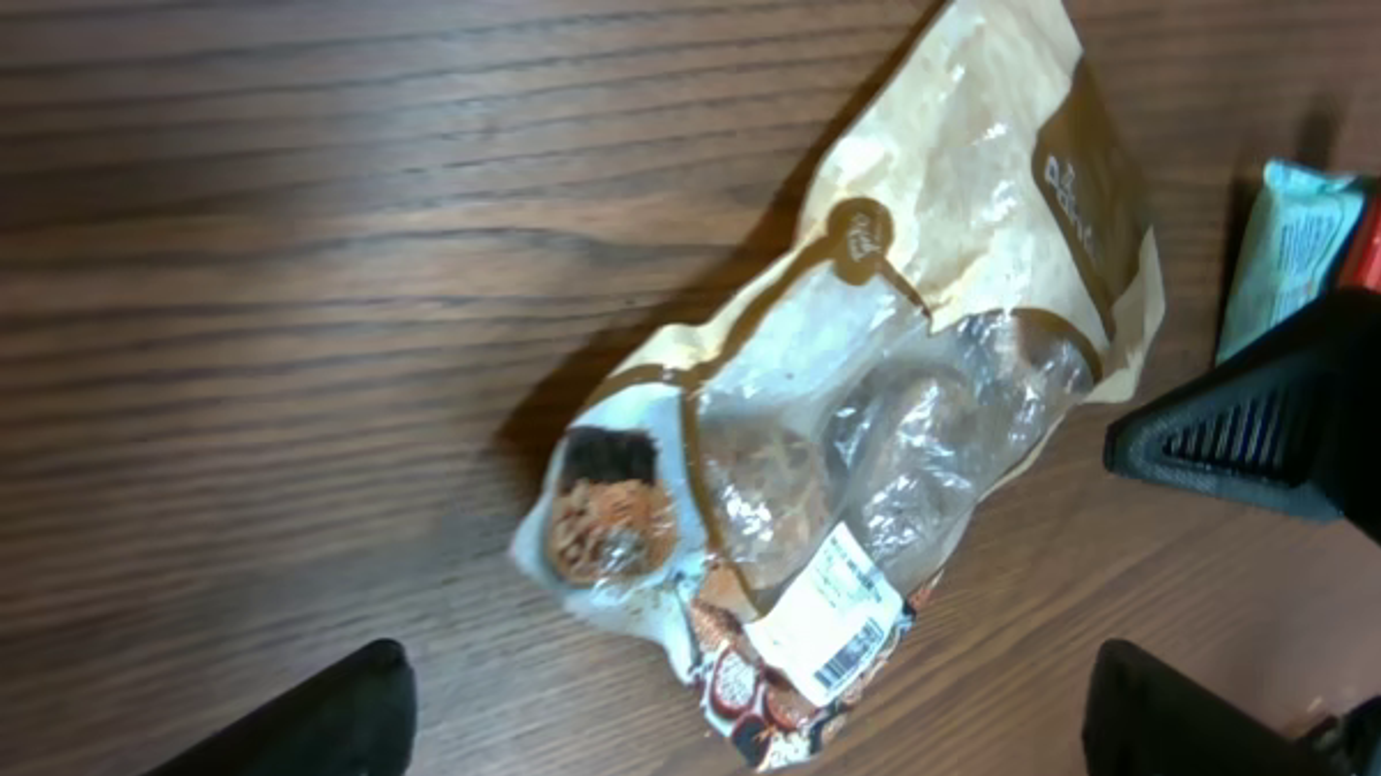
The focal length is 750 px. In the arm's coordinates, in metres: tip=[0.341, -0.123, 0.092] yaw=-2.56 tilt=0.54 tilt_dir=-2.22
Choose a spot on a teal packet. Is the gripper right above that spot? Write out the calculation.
Teal packet: pixel (1313, 203)
Spot straight below the gripper: (559, 489)
Offset right in the image ≈ 0.298 m
Offset up in the image ≈ 0.060 m
Image right, in the arm's axes = (cos(yaw), sin(yaw)) = (cos(-2.56), sin(-2.56)) = (-0.836, -0.549)
Image up, in the arm's axes = (-sin(yaw), cos(yaw)) = (0.549, -0.836)
Move = offset right · image right + offset up · image up = 0.298 · (-0.836, -0.549) + 0.060 · (0.549, -0.836) = (-0.216, -0.214) m
Goal = tip + move = (0.341, -0.123) + (-0.216, -0.214) = (0.125, -0.337) m
Distance to move = √((-0.216)² + (-0.214)²) = 0.304 m
Lined up (within 0.02 m)? 0.304 ≥ 0.02, so no
